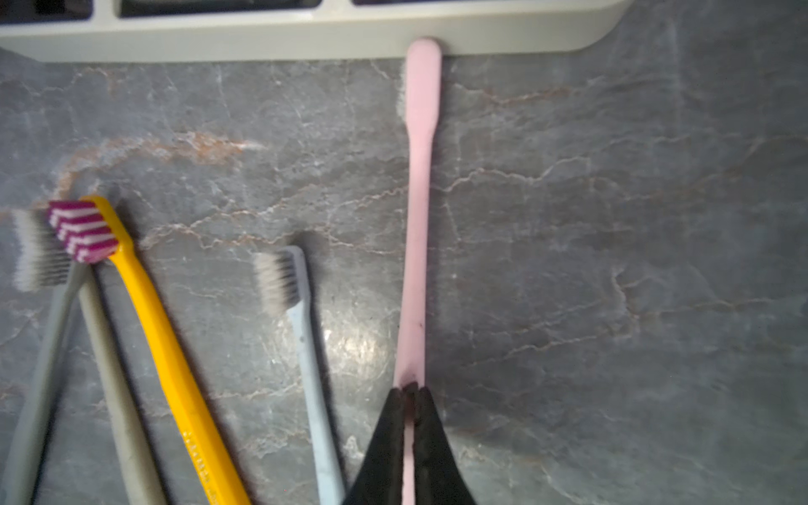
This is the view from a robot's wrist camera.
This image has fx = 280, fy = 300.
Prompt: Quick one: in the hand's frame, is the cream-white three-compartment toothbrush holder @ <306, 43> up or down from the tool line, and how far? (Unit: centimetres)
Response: The up/down move of the end effector in its own frame that lines it up with the cream-white three-compartment toothbrush holder @ <306, 43> is 10.1 centimetres up.

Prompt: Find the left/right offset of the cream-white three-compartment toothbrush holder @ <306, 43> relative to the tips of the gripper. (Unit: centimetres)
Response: The left/right gap between the gripper fingers and the cream-white three-compartment toothbrush holder @ <306, 43> measures 3.1 centimetres to the left.

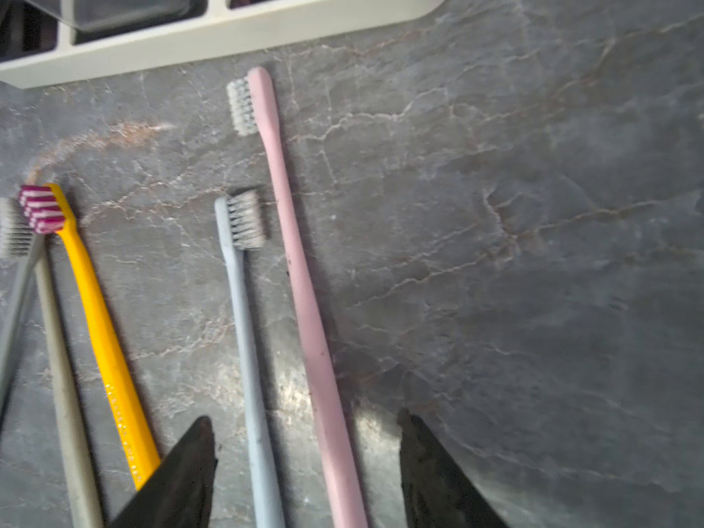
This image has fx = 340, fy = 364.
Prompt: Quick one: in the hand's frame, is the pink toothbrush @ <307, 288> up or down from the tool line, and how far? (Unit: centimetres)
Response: The up/down move of the end effector in its own frame that lines it up with the pink toothbrush @ <307, 288> is 2.2 centimetres up.

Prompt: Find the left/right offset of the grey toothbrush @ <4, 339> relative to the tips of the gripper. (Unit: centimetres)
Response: The left/right gap between the gripper fingers and the grey toothbrush @ <4, 339> measures 16.4 centimetres to the left.

